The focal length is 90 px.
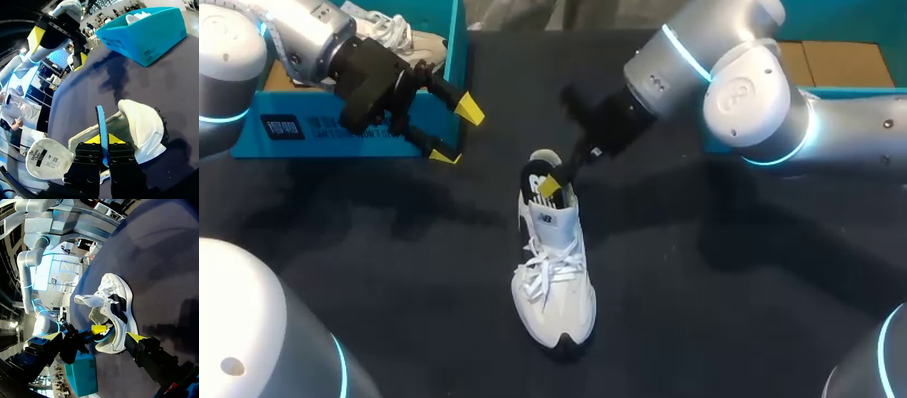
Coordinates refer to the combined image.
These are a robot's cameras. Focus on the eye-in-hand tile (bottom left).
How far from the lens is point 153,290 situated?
0.21 meters

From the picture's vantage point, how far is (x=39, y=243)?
1.461 ft

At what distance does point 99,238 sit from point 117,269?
60.5 centimetres

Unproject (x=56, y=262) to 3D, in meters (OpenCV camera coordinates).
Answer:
(-1.776, -1.509, 3.110)

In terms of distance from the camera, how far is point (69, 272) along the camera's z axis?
11.511ft

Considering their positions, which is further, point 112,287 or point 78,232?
point 78,232

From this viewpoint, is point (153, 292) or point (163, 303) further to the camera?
point (153, 292)

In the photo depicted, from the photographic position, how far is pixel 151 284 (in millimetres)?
216

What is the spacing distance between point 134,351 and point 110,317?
0.15 m

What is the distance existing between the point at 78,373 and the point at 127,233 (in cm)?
74.0

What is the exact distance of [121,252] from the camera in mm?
337

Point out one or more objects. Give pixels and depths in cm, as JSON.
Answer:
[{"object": "shoe", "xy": [113, 302], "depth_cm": 25.2}]

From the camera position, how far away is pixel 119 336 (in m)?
0.21

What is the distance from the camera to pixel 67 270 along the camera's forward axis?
137.06 inches

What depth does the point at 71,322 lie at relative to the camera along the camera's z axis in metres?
0.97

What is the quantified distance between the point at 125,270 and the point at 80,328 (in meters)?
0.57

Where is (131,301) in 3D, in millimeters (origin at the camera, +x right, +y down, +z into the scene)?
(105, 8, 272)

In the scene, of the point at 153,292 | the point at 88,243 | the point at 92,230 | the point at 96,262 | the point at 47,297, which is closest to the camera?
the point at 153,292
